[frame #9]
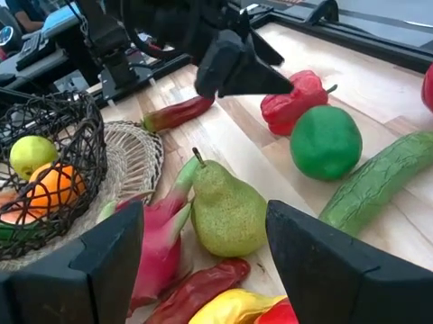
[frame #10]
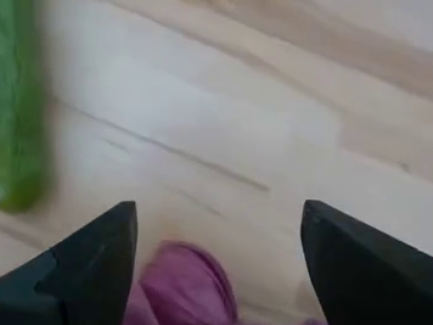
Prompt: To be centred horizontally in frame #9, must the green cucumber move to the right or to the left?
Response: left

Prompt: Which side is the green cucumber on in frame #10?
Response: left

